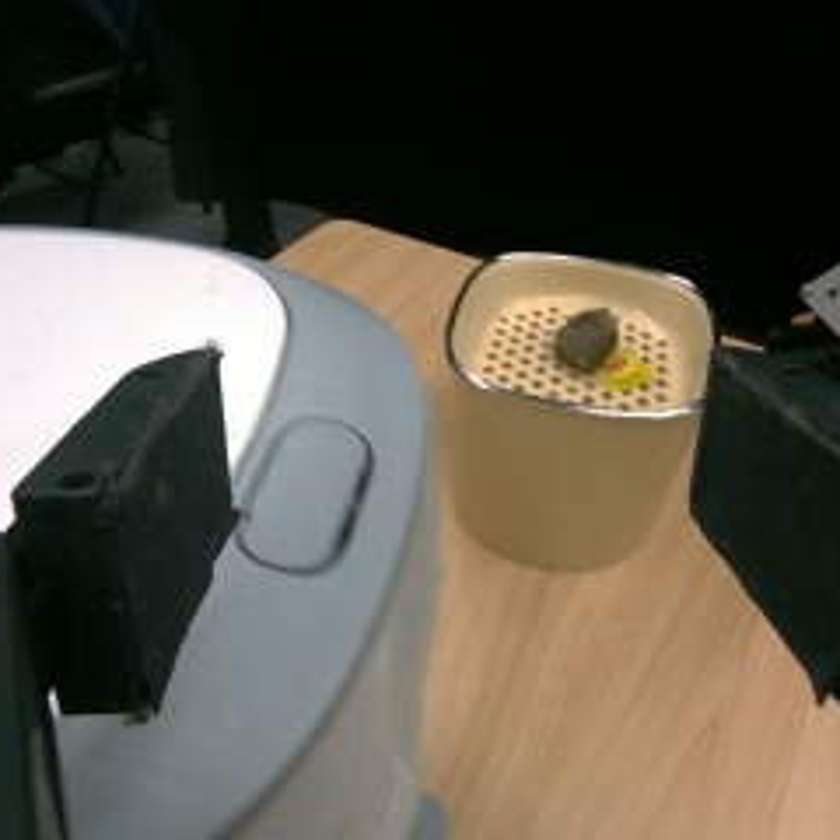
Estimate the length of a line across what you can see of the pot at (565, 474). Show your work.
Physical span ≈ 18.8 cm
Edge pixels: (535, 564), (596, 259)
Apparent span = √((596 - 535)² + (564 - 259)²) = 311 px
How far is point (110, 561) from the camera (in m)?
0.07
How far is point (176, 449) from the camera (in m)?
0.09
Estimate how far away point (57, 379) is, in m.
0.18
